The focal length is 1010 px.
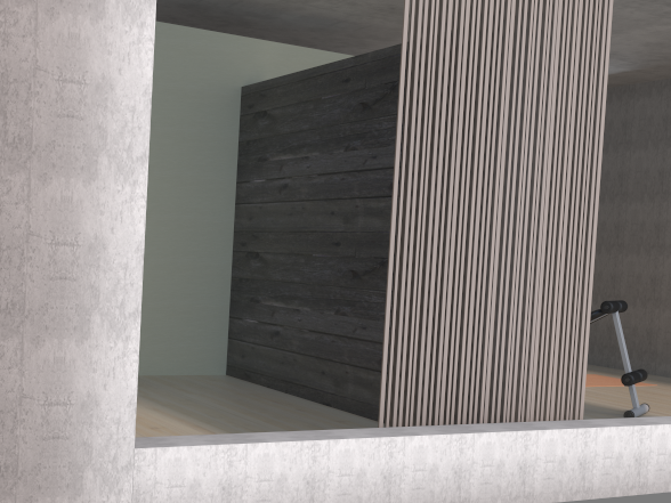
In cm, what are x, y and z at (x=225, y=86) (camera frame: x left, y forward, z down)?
(81, 748, -121)

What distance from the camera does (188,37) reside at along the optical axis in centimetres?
733

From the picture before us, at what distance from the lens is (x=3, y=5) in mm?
3016

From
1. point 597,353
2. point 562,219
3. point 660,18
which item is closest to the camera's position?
point 562,219

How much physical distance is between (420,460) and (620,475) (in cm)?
109

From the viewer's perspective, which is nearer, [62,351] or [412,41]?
[62,351]

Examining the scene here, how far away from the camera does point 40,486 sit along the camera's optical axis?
122 inches

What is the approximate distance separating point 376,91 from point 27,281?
330cm

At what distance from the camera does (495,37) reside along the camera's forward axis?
4247 mm

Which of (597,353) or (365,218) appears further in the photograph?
(597,353)

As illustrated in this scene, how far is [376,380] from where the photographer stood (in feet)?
19.0

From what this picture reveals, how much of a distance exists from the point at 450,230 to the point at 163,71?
12.2 ft

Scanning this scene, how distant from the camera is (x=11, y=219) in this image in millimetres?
3037

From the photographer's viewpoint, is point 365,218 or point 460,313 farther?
point 365,218

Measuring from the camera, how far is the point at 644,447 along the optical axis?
4.48 meters

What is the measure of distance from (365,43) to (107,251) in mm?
5951

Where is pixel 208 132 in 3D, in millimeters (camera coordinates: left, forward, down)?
(929, 7419, -863)

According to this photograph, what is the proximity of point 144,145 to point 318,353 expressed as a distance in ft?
10.9

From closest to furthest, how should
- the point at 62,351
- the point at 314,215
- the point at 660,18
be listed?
the point at 62,351, the point at 314,215, the point at 660,18

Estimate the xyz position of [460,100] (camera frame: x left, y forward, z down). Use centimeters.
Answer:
(-51, 417, -61)

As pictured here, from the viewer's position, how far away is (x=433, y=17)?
4.08 meters

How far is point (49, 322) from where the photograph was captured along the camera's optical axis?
3.10 metres

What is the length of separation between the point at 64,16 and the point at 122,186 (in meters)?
0.54
